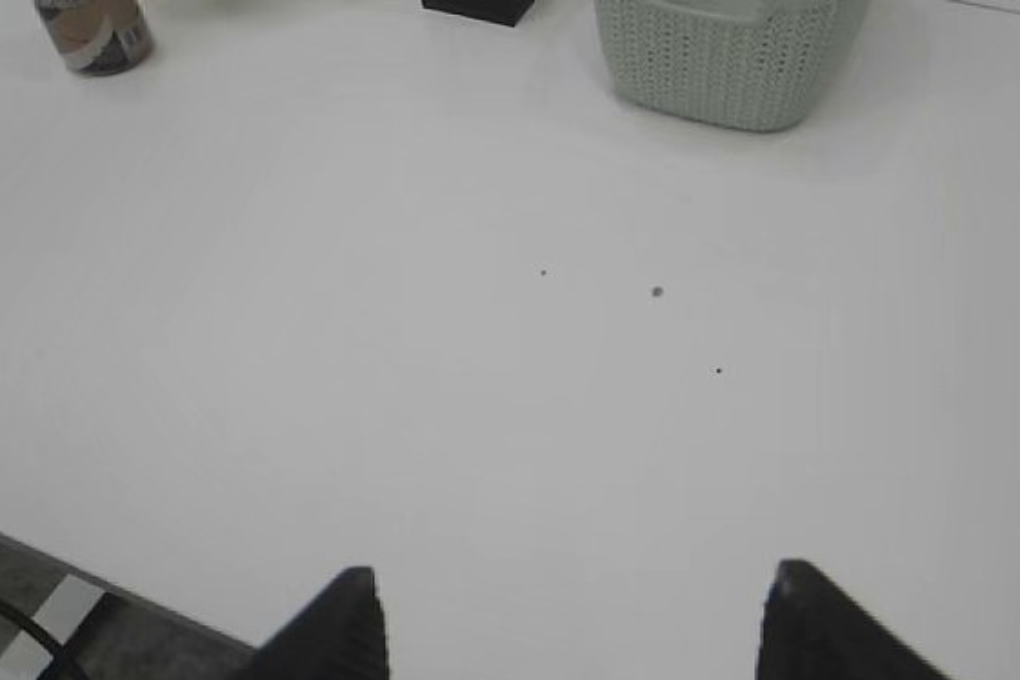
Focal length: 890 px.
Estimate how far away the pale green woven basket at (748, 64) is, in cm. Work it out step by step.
True size ~ 13.2 cm
Edges: (608, 66), (839, 66)
Size in the image = 839 - 608 = 231 px
Depth = focal length * true size / size in the image = 890 * 13.2 / 231 = 50.9 cm
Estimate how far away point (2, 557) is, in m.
1.21
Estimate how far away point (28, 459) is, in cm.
40.6
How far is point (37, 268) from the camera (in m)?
0.48
